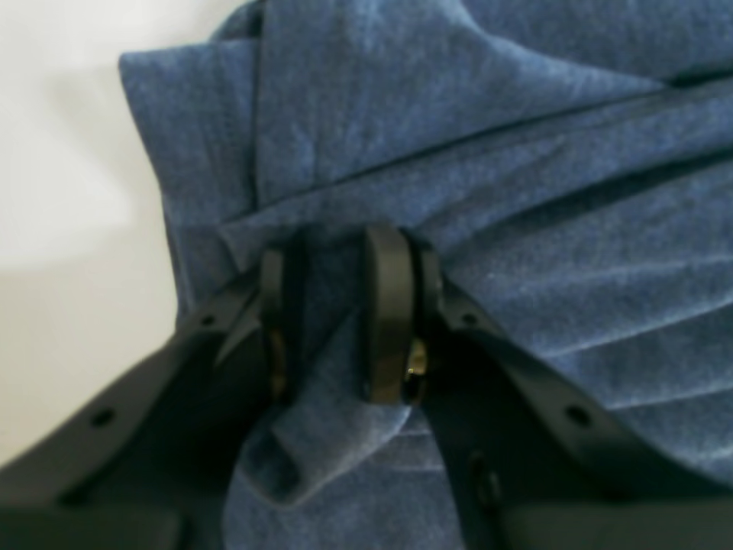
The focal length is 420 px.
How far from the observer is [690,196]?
112mm

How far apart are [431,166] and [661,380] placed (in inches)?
3.61

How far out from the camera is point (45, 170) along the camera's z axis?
118 mm

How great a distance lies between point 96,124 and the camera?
0.380ft

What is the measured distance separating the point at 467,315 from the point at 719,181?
8.2 centimetres

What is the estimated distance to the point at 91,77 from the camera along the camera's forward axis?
0.371ft

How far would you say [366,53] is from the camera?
99 mm

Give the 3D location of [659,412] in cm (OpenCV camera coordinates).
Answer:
(9.0, 4.2, 13.1)

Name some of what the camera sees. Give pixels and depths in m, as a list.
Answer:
- T-shirt (535, 191): 0.111 m

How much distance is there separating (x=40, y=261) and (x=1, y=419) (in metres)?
0.059

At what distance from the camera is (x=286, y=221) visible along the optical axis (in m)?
0.106

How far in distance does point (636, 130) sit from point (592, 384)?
0.071 metres

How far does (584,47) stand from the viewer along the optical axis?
110 mm

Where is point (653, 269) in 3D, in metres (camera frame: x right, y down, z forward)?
(0.077, -0.002, 0.115)

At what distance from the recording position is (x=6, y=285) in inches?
4.94
